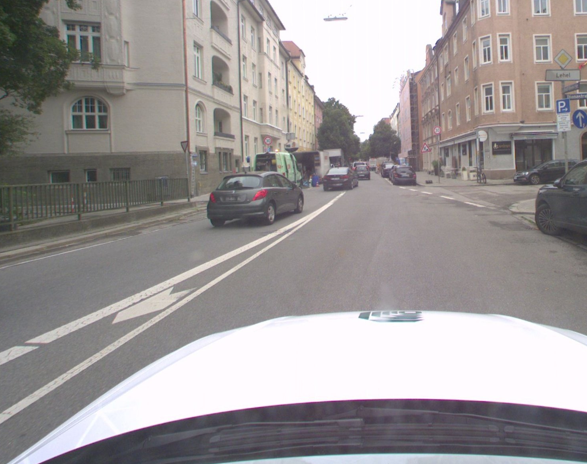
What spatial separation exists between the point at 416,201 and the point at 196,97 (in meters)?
17.0

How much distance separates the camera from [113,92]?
76.7 ft

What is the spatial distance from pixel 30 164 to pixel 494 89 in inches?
1091

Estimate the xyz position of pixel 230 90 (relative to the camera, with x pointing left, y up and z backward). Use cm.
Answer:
(480, 1087, -3062)

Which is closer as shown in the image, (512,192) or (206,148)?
(512,192)

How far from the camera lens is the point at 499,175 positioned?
24.5 m

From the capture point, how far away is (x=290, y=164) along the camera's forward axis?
80.0 ft

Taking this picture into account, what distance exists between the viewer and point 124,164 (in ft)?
79.7

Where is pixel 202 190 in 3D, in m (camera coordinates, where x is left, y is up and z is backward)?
(5.57, 2.77, -26.88)

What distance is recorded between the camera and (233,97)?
106ft

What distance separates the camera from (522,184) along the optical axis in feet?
70.0

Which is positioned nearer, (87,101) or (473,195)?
(473,195)

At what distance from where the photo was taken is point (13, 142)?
16230mm

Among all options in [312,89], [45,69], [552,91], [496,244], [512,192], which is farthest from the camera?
[312,89]

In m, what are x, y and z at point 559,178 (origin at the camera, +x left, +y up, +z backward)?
(-5.19, 0.94, -6.62)

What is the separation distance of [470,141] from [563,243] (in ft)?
88.9

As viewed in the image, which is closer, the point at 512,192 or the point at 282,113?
the point at 512,192

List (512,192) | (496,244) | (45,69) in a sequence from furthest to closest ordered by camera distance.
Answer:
1. (512,192)
2. (45,69)
3. (496,244)

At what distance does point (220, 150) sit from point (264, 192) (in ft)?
65.2

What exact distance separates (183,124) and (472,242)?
21.0 meters

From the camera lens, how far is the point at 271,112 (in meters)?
41.9

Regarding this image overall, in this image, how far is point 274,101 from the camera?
4250cm

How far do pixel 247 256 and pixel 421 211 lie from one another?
22.0ft
